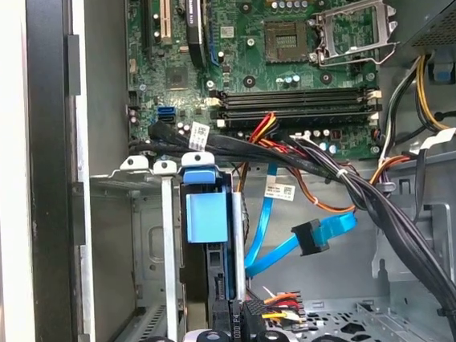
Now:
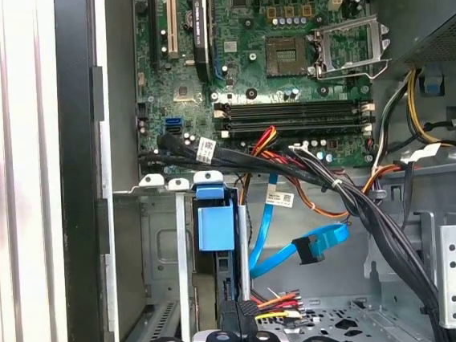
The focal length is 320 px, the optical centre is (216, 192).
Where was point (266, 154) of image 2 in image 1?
[265, 143]
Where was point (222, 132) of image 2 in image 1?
[218, 121]
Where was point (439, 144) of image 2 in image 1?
[454, 130]
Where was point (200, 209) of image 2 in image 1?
[188, 196]
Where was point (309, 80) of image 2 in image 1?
[311, 67]
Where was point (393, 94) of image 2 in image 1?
[401, 82]
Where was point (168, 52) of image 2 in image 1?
[160, 37]
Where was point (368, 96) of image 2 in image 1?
[374, 84]
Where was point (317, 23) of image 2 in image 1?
[319, 7]
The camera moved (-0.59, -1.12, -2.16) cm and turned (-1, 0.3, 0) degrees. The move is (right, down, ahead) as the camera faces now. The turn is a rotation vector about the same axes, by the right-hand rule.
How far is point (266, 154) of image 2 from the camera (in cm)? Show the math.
Match in image 1: (265, 143)
Lens distortion: small
With the camera's turn undone = (265, 143) rotated by (1, -0.3, 0) degrees = (263, 137)
Disparity in y = 137 − 154 = -17 px
Pixels from centre = 137 − 192 = -55 px
Depth = (focal length × move down − pixels from centre × move ahead) / disparity = (320 × (-1.12) − (-55) × (-2.16)) / (-17) = (-358.4 − 118.8) / (-17) = -477.2 / (-17) = 28.1 cm
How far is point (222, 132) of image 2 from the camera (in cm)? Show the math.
Match in image 1: (218, 121)
Lens distortion: small
With the camera's turn undone = (218, 121) rotated by (1, -0.3, 0) degrees = (216, 115)
Disparity in y = 115 − 132 = -17 px
Pixels from centre = 115 − 192 = -77 px
Depth = (focal length × move down − pixels from centre × move ahead) / disparity = (320 × (-1.12) − (-77) × (-2.16)) / (-17) = (-358.4 − 166.32) / (-17) = -524.72 / (-17) = 30.9 cm
